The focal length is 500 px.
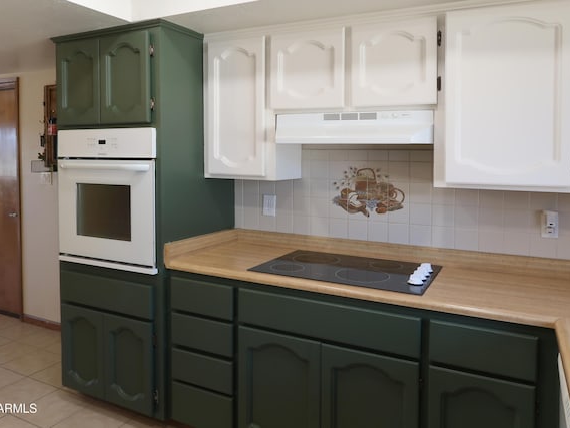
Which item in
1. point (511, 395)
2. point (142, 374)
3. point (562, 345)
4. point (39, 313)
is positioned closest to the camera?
point (562, 345)

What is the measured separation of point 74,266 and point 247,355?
115 cm

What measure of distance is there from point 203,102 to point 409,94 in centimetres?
112

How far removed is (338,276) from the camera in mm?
2181

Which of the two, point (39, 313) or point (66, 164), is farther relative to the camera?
point (39, 313)

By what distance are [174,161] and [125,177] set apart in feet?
0.83

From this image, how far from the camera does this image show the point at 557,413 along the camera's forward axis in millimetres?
1674

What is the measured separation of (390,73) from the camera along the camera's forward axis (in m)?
2.19

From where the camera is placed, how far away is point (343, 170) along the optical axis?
270 centimetres

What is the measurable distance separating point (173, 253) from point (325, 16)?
1348mm

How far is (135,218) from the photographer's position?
2.47 meters

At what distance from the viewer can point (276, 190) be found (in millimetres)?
2910

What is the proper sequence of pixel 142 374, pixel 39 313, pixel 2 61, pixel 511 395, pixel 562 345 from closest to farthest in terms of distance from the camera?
pixel 562 345, pixel 511 395, pixel 142 374, pixel 2 61, pixel 39 313

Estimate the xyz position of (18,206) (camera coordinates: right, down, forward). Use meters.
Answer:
(-2.13, -0.06, 3.98)

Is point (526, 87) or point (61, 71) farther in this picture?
point (61, 71)

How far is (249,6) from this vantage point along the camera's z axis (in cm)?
216

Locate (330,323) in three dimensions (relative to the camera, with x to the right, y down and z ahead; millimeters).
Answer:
(184, 446, 2035)

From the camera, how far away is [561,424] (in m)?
1.55

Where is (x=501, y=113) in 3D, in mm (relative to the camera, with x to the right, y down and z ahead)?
(859, -398, 1978)

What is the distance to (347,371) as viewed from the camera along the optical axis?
2037mm

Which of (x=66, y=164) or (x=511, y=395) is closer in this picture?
(x=511, y=395)

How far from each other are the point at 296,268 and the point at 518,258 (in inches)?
40.4

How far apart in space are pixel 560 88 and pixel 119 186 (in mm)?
2018
